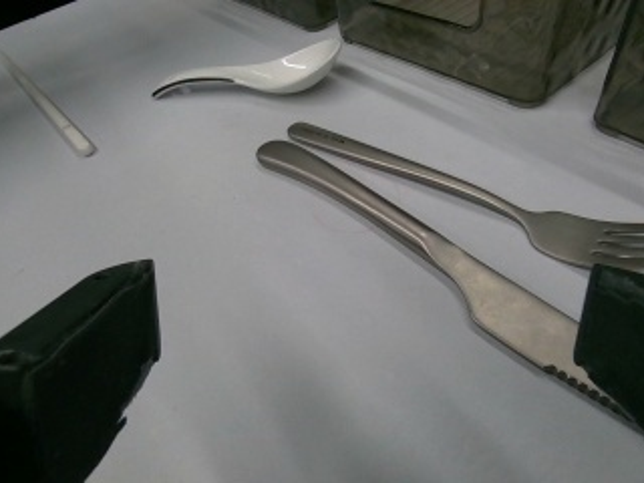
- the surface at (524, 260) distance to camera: 16.0 centimeters
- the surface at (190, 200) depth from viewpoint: 22.0 centimeters
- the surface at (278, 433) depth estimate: 13.9 centimeters
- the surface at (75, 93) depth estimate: 32.6 centimeters
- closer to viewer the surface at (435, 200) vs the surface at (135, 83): the surface at (435, 200)
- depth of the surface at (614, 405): 12.2 centimeters
